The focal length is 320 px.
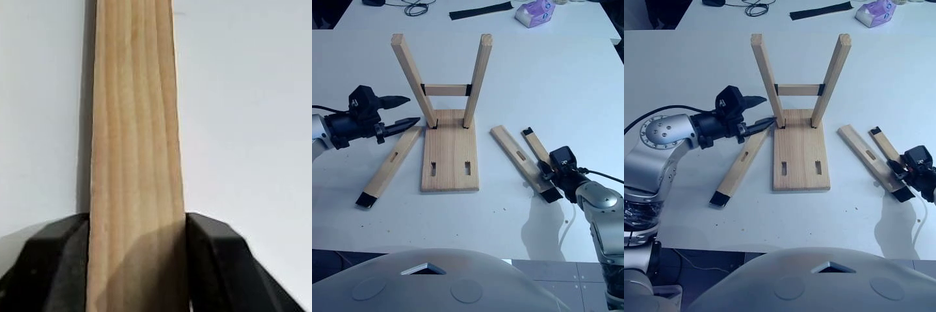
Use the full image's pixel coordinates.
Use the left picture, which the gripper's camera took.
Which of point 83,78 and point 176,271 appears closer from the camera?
point 176,271

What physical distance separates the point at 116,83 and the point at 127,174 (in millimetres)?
34

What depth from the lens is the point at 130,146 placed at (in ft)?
0.337

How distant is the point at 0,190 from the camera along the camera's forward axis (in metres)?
0.105

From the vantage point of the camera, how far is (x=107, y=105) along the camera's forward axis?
0.358 ft

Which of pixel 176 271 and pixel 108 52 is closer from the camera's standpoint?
pixel 176 271

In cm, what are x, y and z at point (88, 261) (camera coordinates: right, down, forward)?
(-1.9, 2.9, 8.7)

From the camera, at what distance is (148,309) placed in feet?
0.268

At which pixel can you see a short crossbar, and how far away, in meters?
(134, 119), 0.107 meters

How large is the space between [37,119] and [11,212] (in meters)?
0.035

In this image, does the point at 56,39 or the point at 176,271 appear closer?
the point at 176,271

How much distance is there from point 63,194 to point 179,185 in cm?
4.0

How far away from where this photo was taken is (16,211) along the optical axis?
10.4 cm

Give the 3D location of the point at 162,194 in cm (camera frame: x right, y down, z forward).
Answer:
(0.2, 1.1, 9.7)

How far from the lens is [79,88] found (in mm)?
125

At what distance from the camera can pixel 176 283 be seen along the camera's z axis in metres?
0.085

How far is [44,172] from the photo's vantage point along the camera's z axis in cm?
11.1

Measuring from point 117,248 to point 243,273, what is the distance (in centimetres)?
3.8
